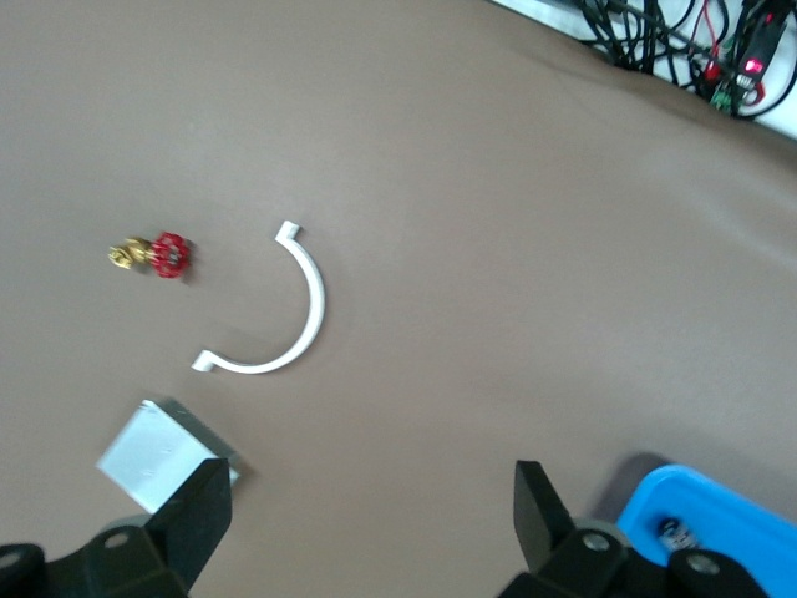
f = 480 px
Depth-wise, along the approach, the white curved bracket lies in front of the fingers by 0.372 meters.
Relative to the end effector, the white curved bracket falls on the left.
